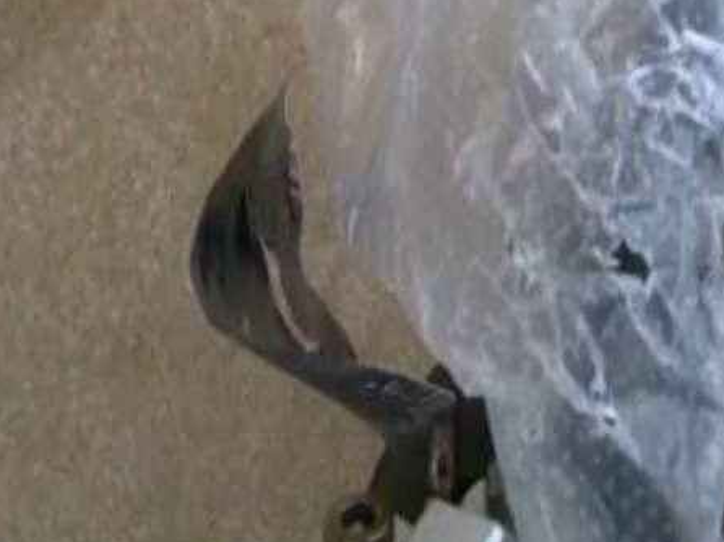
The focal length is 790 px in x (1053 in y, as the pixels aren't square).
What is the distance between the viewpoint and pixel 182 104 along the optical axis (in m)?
0.513

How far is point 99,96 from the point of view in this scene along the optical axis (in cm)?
51.0

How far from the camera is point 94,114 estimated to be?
506mm

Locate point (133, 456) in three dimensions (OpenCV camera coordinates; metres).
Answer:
(-0.115, 0.073, 0.435)

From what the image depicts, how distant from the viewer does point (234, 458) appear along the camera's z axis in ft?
1.434

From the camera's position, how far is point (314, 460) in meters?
0.440

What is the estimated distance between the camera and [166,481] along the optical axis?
0.431 meters

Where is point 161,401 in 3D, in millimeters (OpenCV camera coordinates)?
(-104, 53, 446)

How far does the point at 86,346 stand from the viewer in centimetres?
45.5

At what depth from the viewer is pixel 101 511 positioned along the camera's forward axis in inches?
16.70

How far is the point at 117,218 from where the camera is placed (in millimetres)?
482

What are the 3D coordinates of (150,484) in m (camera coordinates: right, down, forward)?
(-0.106, 0.083, 0.430)
